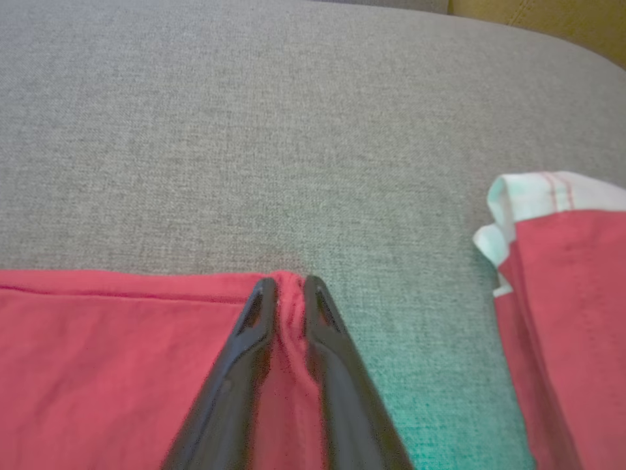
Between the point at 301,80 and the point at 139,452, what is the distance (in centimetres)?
15.0

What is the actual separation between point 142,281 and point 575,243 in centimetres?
12.6

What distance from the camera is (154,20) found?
158 mm

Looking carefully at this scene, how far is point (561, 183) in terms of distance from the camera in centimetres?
10.0

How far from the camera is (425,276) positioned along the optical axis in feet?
0.368

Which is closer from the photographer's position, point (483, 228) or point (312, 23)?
point (483, 228)

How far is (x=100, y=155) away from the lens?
0.112m

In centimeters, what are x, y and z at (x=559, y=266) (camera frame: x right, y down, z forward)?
(6.9, 0.9, 9.3)

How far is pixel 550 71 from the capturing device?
0.195 metres

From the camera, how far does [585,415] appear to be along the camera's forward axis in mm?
78

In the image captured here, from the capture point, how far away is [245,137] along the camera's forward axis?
12.7 cm

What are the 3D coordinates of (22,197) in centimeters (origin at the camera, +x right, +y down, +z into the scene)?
(-9.8, -1.3, 9.9)

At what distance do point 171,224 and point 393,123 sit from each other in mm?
100

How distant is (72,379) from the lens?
0.253 ft

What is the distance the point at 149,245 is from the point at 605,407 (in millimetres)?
133

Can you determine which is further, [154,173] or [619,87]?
[619,87]

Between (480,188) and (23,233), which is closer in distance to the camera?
(23,233)

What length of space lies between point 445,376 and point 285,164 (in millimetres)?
91

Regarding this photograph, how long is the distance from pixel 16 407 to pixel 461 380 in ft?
0.413

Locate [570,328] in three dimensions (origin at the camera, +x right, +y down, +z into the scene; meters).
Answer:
(0.069, 0.025, 0.089)

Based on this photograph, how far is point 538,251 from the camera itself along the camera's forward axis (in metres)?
0.095

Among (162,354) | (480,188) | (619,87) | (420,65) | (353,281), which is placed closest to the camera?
(162,354)

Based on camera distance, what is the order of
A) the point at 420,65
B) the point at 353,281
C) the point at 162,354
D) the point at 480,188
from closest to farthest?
the point at 162,354
the point at 353,281
the point at 480,188
the point at 420,65
